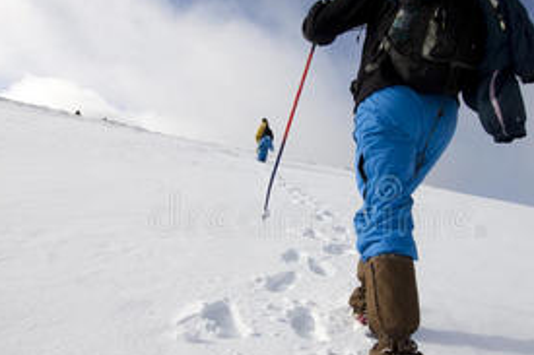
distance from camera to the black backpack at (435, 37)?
around 118.4 centimetres

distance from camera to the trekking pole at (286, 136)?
around 228.3 centimetres

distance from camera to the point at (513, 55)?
around 117.5 centimetres

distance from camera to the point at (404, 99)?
around 123.6 centimetres

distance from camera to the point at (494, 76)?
around 122.0 centimetres

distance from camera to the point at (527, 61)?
around 117.9 centimetres

